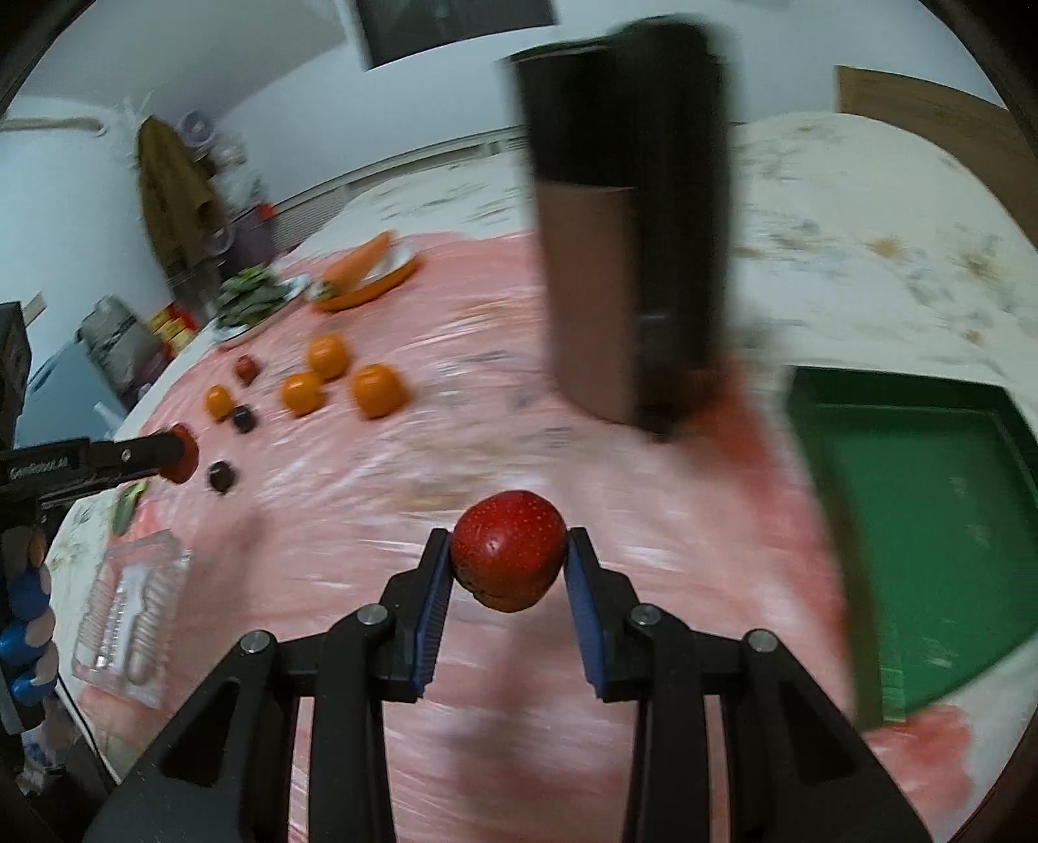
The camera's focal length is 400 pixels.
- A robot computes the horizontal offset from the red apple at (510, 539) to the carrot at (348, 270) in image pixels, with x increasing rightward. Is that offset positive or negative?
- Negative
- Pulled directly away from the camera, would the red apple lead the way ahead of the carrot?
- No
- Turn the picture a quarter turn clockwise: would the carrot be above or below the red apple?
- Above
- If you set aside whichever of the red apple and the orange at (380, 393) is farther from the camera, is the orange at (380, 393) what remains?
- No
